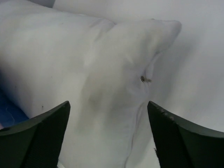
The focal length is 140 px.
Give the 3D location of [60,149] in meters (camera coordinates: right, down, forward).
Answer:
(-0.046, 0.057, 0.121)

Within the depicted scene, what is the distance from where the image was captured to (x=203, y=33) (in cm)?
26.7

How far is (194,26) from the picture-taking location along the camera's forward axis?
0.905 ft

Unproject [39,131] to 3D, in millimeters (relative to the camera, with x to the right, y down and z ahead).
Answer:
(-45, 29, 85)

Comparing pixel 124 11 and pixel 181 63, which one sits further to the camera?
pixel 124 11

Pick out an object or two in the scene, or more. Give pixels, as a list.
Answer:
- pillow [87,70]

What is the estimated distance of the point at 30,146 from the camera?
76 millimetres

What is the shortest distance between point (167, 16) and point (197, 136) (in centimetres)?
31.1

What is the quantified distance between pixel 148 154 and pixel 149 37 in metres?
0.253

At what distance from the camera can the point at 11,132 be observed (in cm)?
6.6

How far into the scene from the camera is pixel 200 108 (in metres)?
0.258

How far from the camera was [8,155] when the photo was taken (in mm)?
60

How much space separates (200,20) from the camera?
0.271 m

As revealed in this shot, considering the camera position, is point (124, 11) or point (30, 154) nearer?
point (30, 154)

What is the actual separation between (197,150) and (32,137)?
87 mm

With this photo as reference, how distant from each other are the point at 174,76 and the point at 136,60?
0.160 metres

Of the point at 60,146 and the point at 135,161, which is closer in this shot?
the point at 60,146

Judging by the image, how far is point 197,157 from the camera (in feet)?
0.216
